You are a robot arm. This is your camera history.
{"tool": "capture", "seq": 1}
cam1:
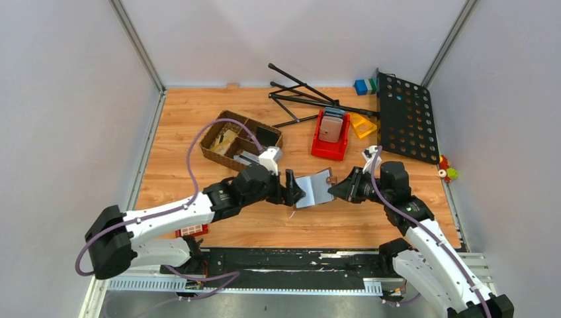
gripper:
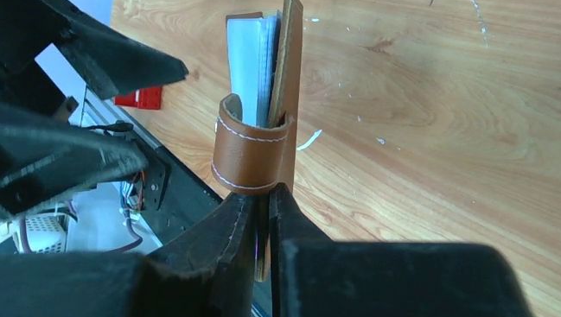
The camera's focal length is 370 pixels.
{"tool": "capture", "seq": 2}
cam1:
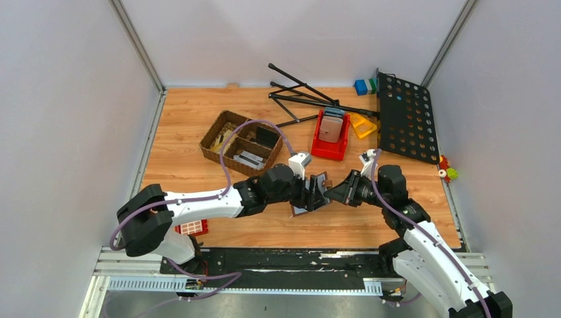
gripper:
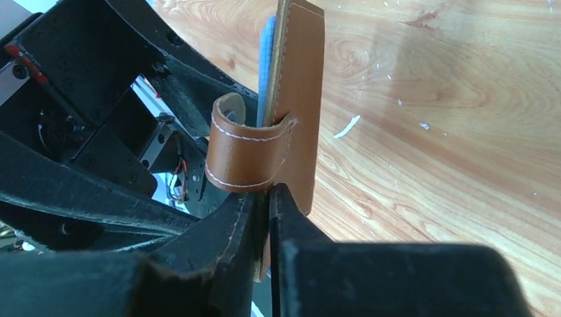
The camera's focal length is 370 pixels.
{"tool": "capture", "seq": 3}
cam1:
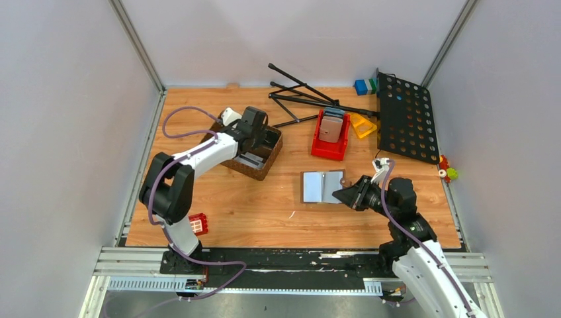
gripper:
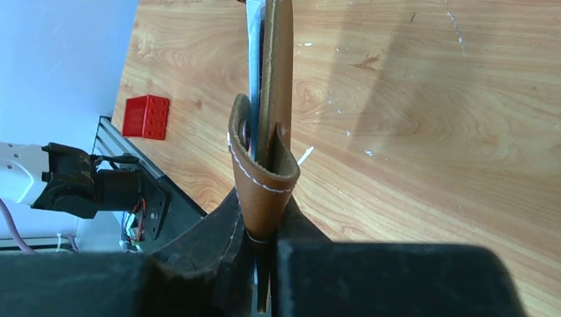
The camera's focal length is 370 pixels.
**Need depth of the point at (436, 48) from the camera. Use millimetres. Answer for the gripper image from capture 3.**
246

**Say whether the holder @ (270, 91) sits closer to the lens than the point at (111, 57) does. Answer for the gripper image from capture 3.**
yes

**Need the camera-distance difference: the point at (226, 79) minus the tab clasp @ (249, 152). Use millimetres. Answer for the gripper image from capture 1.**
306

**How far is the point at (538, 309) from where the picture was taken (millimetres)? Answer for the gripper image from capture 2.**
202

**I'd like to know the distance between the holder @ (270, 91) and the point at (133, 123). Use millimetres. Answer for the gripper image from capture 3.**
532

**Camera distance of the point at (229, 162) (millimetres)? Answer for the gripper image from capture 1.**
112

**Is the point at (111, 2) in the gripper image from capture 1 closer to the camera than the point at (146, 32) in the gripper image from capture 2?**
no

